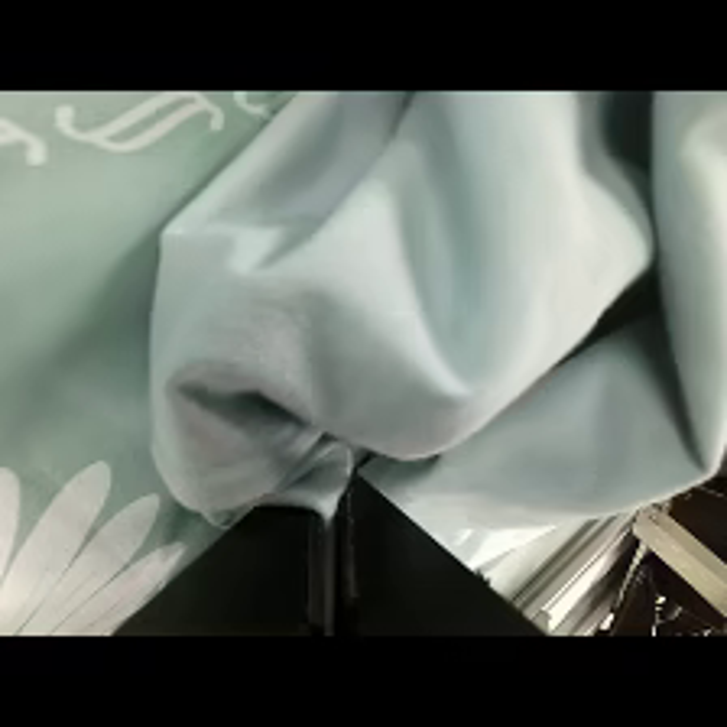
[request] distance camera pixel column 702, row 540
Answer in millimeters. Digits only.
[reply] 536
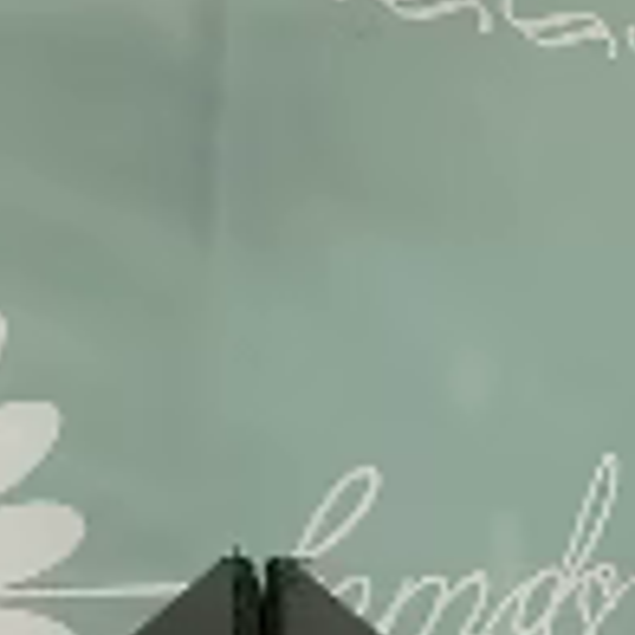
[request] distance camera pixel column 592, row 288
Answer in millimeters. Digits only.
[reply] 335
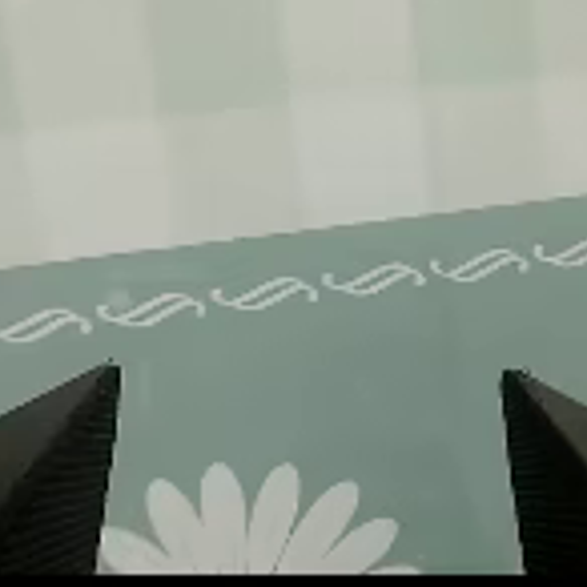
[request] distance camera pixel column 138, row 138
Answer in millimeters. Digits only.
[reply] 288
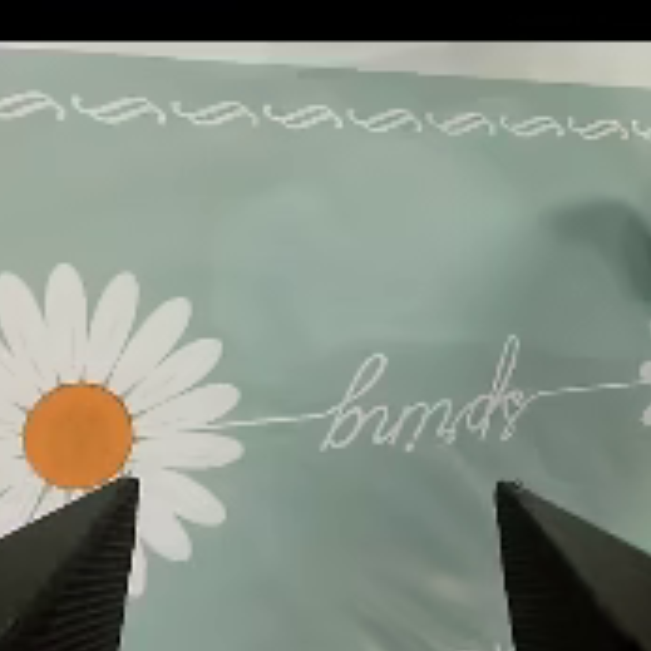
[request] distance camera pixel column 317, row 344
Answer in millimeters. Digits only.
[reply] 355
